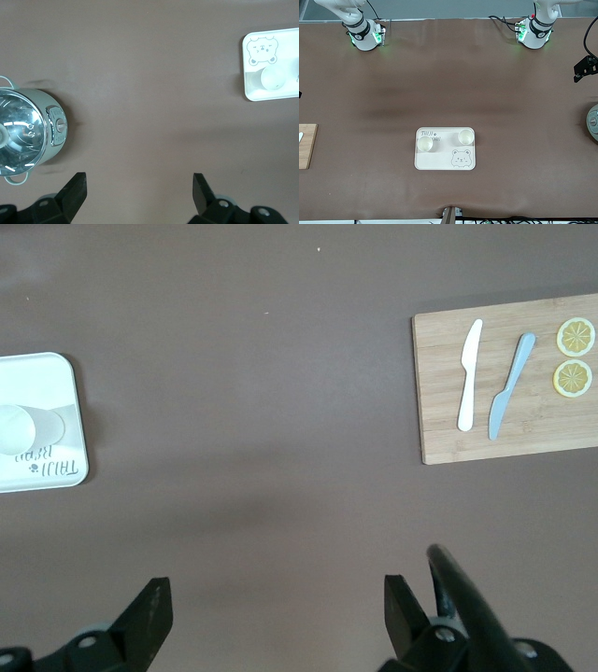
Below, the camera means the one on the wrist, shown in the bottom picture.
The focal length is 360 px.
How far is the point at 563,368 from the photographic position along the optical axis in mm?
562

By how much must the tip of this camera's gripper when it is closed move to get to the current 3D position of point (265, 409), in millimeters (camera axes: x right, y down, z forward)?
(-47, -123, 423)

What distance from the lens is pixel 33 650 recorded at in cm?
63.9

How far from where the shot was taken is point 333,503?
1.978 feet

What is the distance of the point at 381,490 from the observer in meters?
0.60

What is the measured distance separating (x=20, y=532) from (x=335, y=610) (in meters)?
0.56

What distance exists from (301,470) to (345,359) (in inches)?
7.59

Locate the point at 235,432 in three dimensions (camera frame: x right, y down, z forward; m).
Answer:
(-0.108, -0.028, 0.592)

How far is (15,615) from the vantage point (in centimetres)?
63.2

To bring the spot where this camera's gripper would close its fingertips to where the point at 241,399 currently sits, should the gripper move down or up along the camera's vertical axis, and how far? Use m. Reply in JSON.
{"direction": "up", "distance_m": 0.142}

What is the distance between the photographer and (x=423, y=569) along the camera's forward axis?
2.013 ft

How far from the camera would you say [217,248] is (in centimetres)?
56.0

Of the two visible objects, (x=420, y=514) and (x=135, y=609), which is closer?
(x=135, y=609)

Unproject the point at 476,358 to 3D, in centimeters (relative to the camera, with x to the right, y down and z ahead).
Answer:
(27.2, -14.1, 55.9)

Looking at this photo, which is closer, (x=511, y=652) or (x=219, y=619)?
(x=511, y=652)

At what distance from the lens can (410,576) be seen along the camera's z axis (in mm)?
615

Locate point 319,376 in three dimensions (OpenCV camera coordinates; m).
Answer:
(0.028, -0.117, 0.580)

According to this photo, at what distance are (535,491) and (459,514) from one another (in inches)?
5.14

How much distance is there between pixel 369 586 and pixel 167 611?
53.2 cm

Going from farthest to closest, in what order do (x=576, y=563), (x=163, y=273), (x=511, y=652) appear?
(x=576, y=563), (x=163, y=273), (x=511, y=652)

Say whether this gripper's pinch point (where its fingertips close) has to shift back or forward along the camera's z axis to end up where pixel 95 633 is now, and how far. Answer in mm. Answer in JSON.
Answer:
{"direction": "back", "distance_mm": 56}

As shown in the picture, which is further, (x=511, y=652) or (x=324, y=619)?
(x=324, y=619)

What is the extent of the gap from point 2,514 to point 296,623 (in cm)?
53.7

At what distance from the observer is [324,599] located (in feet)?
2.04

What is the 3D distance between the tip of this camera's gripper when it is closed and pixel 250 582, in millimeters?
492

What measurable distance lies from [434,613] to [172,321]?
654 millimetres

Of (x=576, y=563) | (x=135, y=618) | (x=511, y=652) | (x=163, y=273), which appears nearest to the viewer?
(x=511, y=652)
